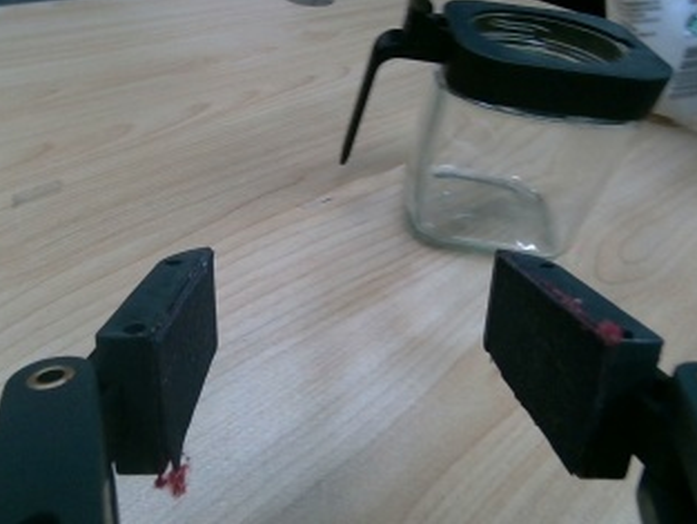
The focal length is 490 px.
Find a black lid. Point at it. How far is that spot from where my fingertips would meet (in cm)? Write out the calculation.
Where the fingertips would meet: at (346, 289), depth: about 11.4 cm
Black lid: at (546, 61), depth: about 15.4 cm
Forward = object depth - fingertip depth = 15.4 - 11.4 = 4.0 cm
Right of the fingertips: about 6.8 cm
Down from the fingertips: about -7.0 cm
Total distance = sqrt(forward^2 + right^2 + down^2) = sqrt(4.0^2 + 6.8^2 + (-7.0)^2) = 10.5 cm
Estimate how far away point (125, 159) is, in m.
0.240
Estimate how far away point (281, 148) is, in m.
0.261
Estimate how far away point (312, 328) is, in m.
0.171
